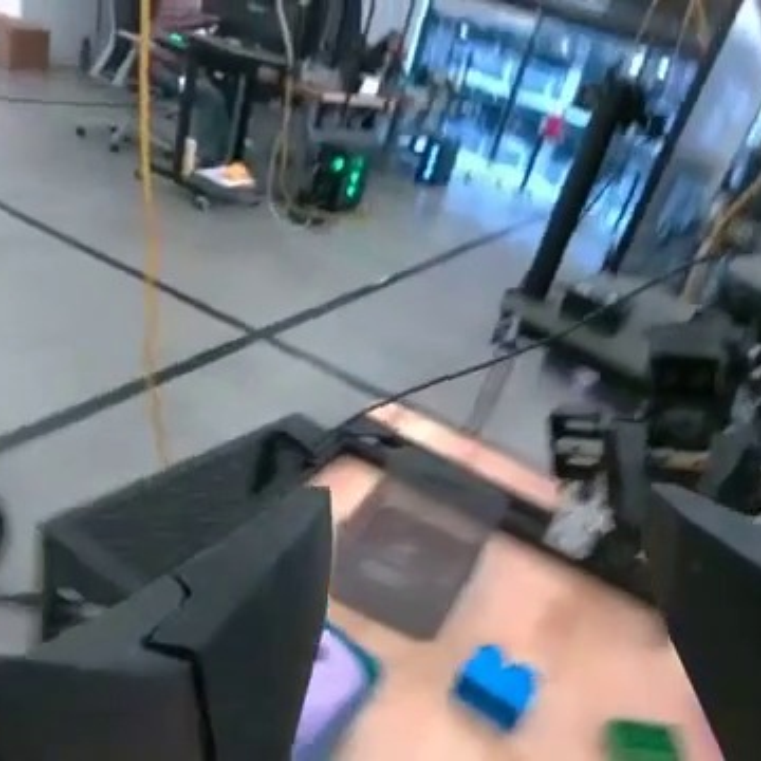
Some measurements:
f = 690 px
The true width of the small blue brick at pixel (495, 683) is 63 mm.
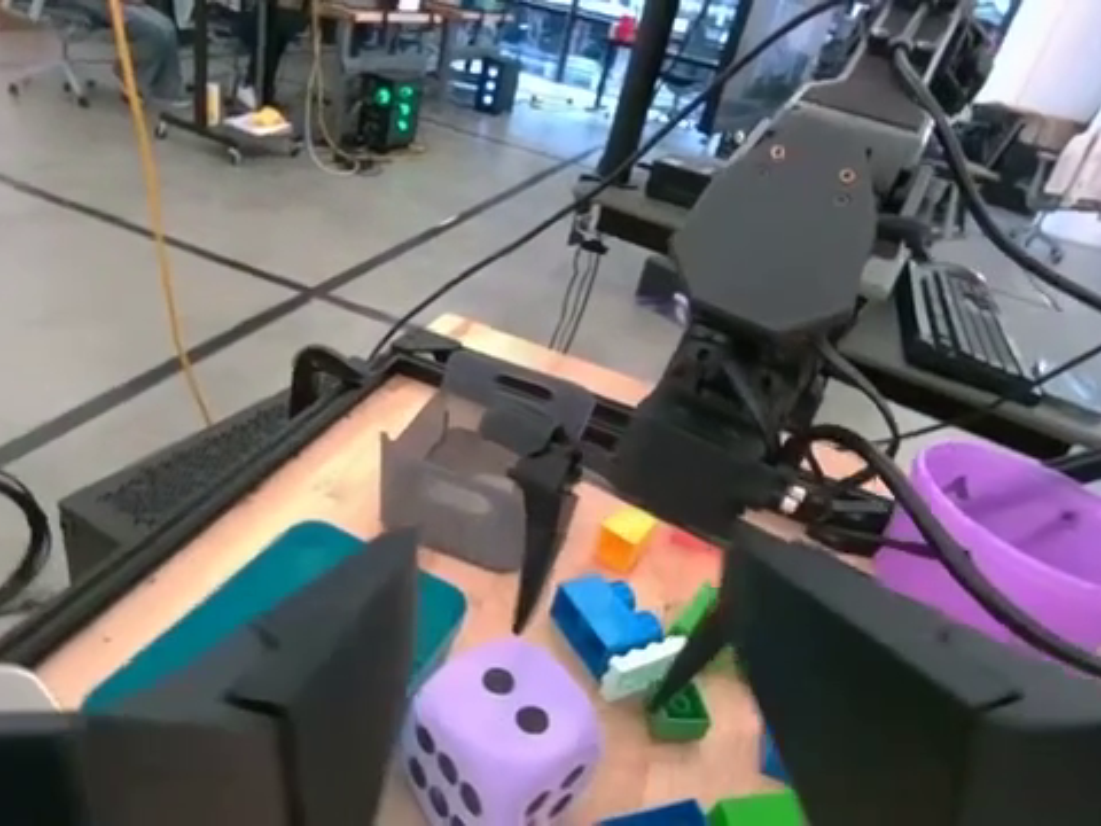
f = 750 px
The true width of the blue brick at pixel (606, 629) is 54 mm.
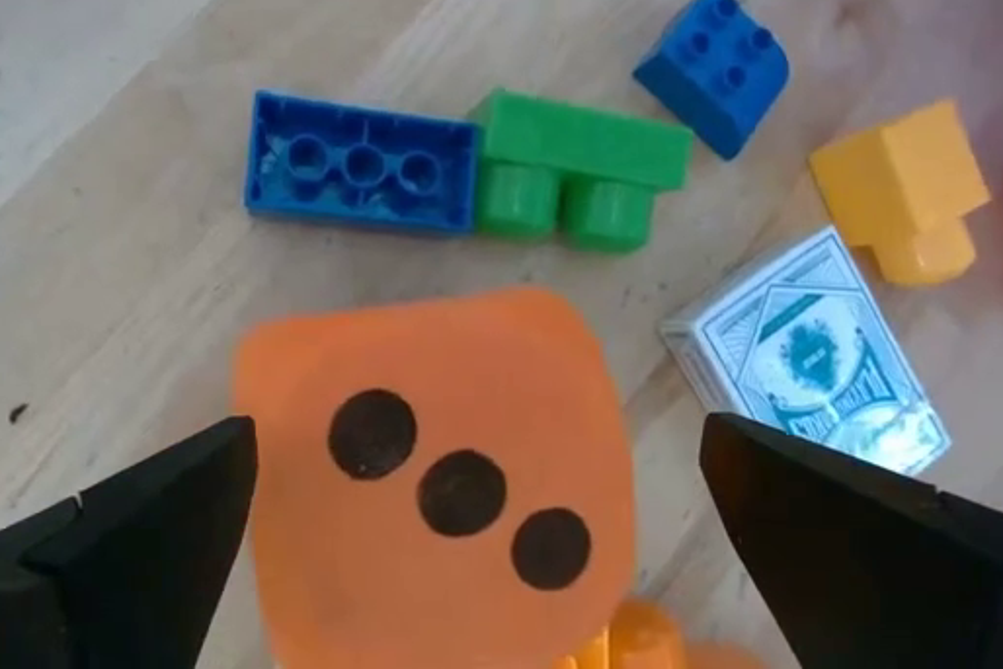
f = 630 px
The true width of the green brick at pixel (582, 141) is 19 mm.
